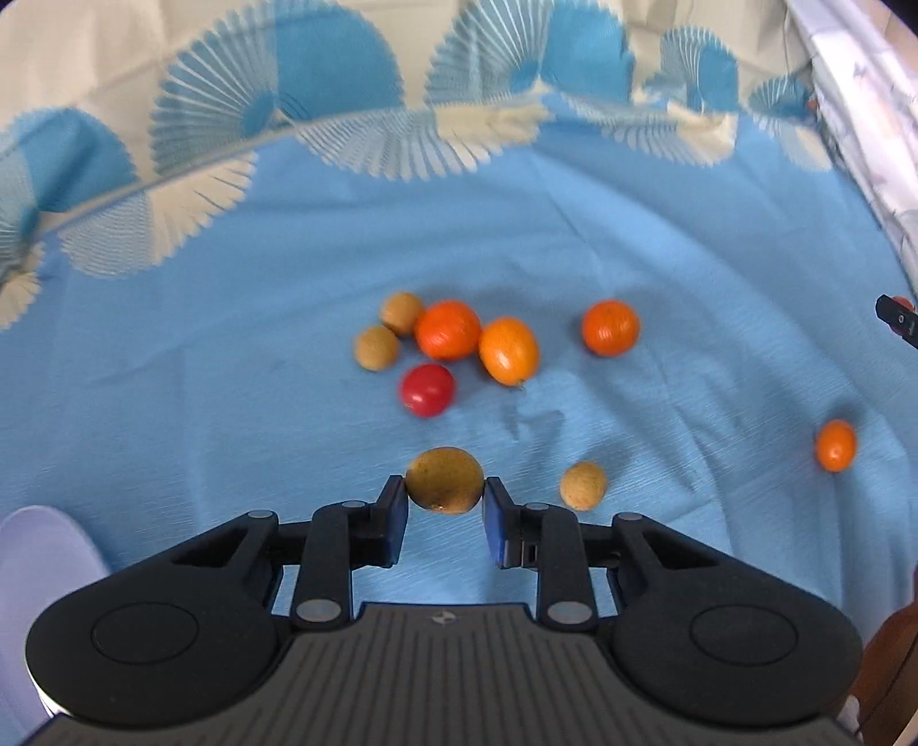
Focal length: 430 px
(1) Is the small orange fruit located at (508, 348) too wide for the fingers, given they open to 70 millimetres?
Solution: nope
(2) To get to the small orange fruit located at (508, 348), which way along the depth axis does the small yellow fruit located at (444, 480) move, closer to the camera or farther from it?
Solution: farther
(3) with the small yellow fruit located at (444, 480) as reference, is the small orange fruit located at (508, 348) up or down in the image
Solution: up
